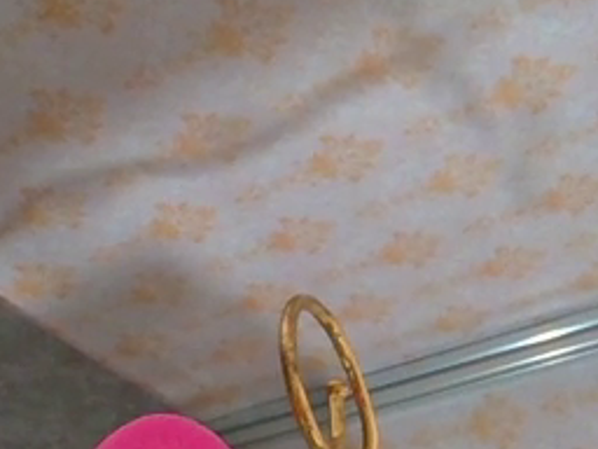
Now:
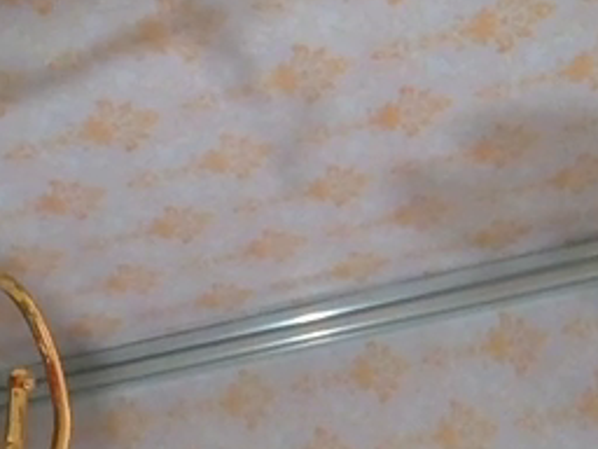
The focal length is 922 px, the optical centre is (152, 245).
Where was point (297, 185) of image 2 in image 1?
[530, 198]
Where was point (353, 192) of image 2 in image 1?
[591, 200]
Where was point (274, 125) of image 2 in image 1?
[500, 140]
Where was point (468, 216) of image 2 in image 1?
out of view
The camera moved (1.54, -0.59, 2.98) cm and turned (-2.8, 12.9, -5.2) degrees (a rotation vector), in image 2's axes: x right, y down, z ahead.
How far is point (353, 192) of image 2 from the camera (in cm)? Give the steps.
In image 1: (591, 200)
Lens distortion: small
Corrected for the turn = (591, 200) rotated by (2.8, -12.9, 5.2) degrees = (362, 188)
Parallax in x = 362 − 353 = 9 px, too small to triangulate
Depth by eye ≈ 70.2 cm
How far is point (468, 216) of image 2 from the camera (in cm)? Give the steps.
In image 1: out of view, so can't triangulate
Depth by eye ≈ 75.5 cm
